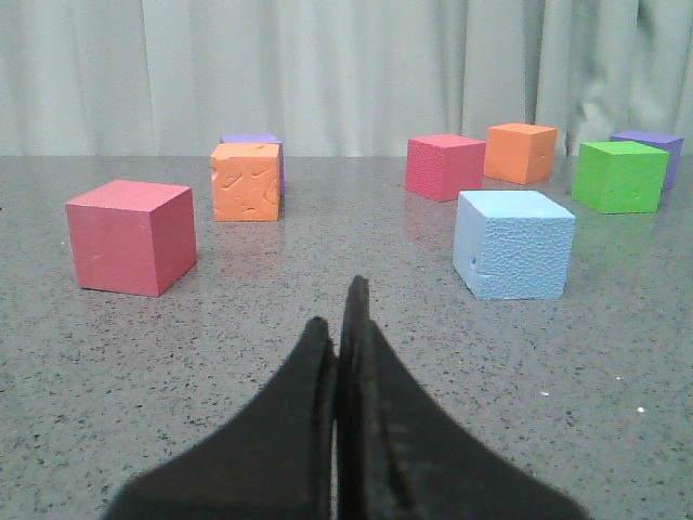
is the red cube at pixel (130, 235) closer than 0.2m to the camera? nope
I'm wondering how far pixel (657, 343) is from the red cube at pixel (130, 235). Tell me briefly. Roughly 0.330m in a straight line.
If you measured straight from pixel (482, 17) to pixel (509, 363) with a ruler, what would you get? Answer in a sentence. It comes to 0.563m.
